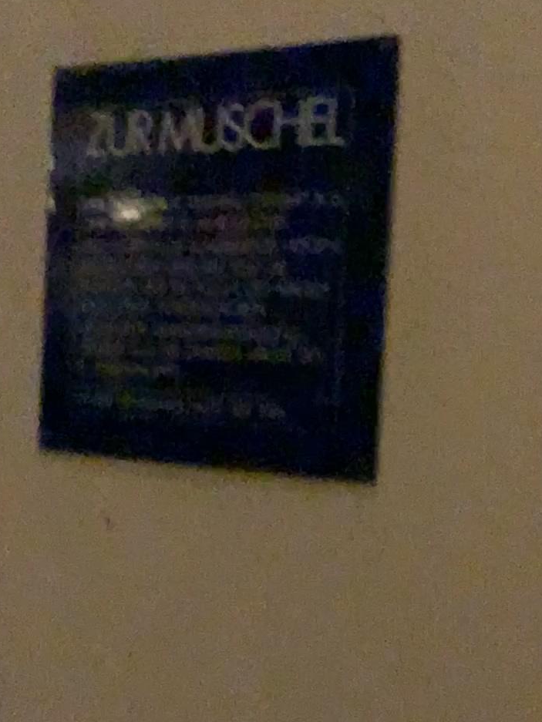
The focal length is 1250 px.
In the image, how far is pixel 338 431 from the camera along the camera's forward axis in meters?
0.79

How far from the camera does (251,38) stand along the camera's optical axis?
32.7 inches

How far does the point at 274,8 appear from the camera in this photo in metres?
0.82

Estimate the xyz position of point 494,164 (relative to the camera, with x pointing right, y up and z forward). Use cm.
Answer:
(13, 12, 74)

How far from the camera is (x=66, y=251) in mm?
908

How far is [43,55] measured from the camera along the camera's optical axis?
925mm

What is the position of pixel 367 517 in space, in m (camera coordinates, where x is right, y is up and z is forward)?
(0.06, -0.10, 0.78)

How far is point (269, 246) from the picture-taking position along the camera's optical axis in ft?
2.68

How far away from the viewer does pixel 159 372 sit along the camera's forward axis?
860 millimetres

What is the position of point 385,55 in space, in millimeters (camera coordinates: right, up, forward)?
(71, 191, 779)

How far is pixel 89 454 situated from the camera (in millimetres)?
893

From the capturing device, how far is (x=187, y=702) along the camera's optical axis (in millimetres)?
843
